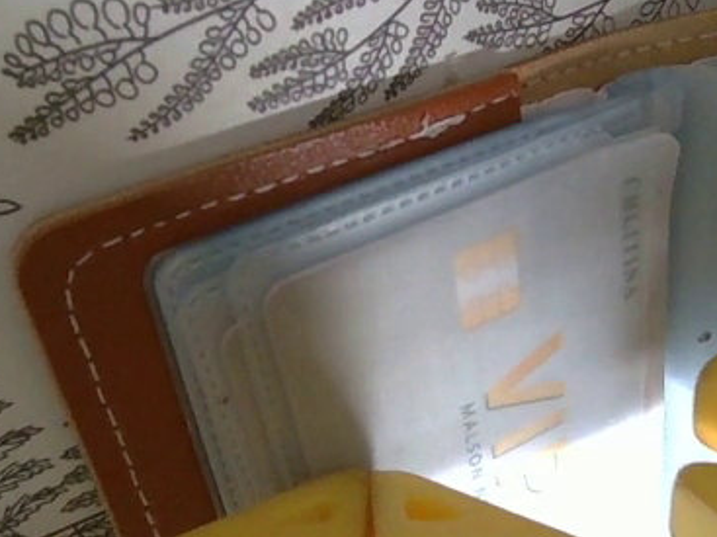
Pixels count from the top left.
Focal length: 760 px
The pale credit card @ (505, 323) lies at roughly 3.7 inches from the camera.
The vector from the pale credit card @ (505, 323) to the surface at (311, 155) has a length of 1.3 inches.
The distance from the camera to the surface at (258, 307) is 3.0 inches.
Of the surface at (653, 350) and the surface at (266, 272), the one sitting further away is the surface at (653, 350).
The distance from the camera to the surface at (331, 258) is 3.1 inches.
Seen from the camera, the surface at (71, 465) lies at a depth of 3.3 inches.
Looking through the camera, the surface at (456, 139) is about 3.4 inches away.
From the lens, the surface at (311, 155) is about 3.1 inches away.
